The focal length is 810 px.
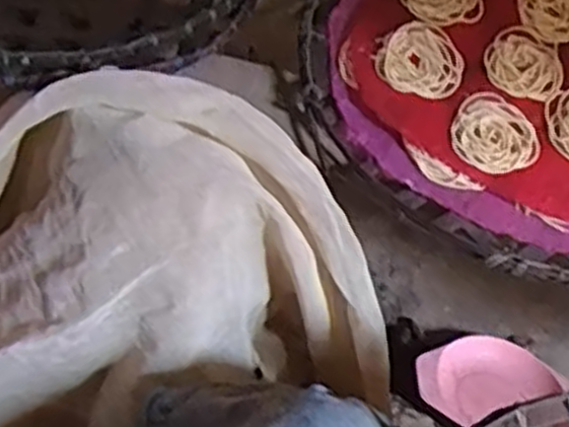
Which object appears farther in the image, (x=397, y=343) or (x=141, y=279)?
(x=397, y=343)

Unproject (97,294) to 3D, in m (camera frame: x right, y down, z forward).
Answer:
(-0.118, 0.052, 0.522)

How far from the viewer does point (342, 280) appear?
59.2 cm

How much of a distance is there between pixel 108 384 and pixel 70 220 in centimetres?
13.0

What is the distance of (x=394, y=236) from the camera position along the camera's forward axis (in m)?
1.027

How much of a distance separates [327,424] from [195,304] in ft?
0.426

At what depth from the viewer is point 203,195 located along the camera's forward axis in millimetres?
515

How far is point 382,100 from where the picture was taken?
63.7cm

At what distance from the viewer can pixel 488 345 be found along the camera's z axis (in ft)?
2.923

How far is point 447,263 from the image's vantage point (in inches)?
39.52

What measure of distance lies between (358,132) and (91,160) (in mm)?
208

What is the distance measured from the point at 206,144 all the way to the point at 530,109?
0.875 ft

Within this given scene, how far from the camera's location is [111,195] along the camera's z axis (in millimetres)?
525

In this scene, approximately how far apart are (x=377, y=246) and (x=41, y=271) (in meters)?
0.549

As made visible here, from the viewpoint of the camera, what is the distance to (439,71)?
2.146 ft

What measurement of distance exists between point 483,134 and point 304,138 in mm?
140

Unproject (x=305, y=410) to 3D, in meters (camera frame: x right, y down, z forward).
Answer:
(0.013, 0.109, 0.444)

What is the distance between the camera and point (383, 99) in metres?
0.636

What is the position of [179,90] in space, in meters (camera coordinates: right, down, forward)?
(-0.070, -0.083, 0.557)
